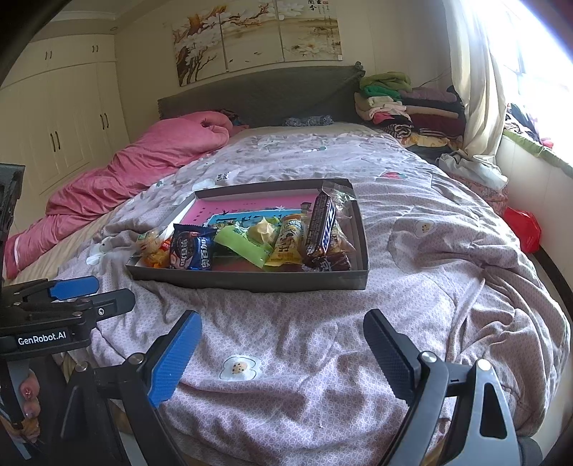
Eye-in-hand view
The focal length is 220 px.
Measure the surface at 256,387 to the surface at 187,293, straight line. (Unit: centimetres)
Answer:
13.6
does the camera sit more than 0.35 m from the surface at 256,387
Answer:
no
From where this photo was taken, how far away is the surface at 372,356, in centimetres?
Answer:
14.9
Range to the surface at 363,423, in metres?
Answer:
0.110
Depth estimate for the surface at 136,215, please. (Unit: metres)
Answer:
0.433
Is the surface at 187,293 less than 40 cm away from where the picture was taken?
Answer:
yes
